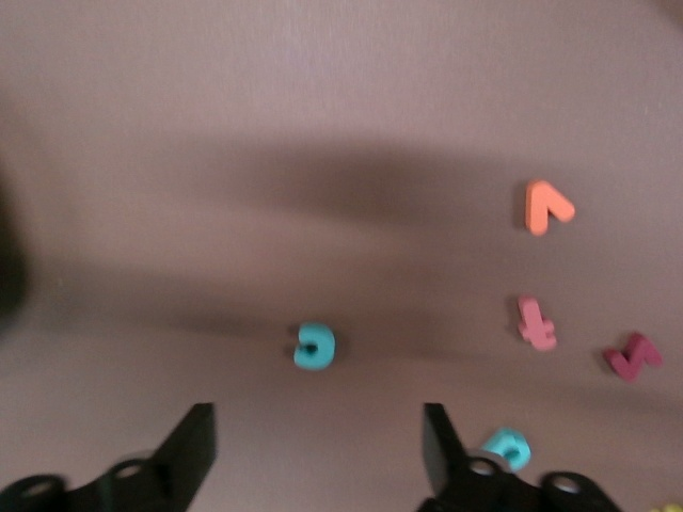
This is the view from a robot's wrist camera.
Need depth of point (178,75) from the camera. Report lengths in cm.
18.4
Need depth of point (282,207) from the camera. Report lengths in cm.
20.6
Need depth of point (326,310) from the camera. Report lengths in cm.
22.6
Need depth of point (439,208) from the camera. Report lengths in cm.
20.6
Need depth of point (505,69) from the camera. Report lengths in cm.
18.4
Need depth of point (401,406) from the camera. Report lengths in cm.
24.9
